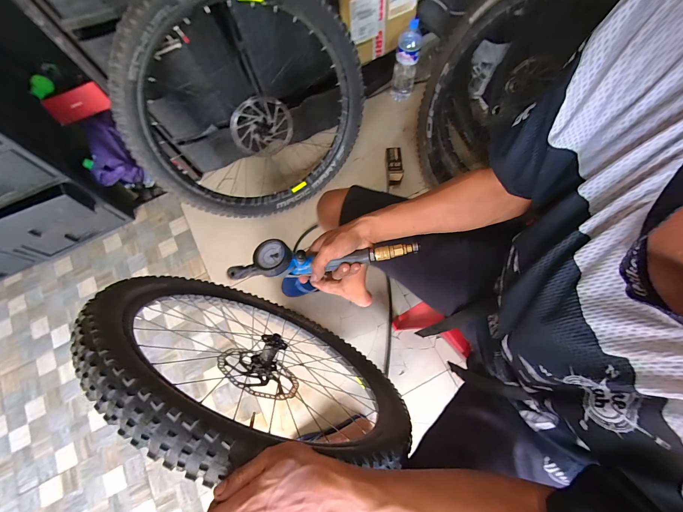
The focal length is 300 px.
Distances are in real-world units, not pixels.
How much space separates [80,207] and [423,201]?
1.11m

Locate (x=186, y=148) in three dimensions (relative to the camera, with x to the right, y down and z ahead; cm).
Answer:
(-55.1, -37.9, 105.2)

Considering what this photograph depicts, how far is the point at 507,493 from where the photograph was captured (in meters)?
0.30

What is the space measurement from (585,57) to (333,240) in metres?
0.34

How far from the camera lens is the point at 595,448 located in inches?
10.24

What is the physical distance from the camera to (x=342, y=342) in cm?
95.3

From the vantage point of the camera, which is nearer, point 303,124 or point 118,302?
point 118,302

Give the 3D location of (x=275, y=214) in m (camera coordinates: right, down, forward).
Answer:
(-0.254, -0.157, 1.138)

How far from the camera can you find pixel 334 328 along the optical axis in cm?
101.1

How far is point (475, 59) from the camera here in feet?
3.65

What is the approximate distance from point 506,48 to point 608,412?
4.143ft

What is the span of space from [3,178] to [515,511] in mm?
1327

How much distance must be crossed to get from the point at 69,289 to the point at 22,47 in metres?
0.79

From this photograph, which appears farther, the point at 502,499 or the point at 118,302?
the point at 118,302

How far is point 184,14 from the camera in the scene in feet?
2.14

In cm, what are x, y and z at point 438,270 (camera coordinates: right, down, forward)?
(17.7, 2.6, 54.1)

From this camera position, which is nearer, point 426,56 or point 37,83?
point 37,83

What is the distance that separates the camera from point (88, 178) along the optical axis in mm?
1053

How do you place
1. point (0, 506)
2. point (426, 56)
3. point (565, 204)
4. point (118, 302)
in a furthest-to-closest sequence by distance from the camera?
point (426, 56) → point (0, 506) → point (118, 302) → point (565, 204)

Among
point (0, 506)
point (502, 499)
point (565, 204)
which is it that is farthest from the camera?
point (0, 506)

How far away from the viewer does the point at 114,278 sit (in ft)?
3.68

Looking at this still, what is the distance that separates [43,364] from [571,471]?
59.07 inches

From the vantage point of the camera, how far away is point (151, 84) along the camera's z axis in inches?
28.47
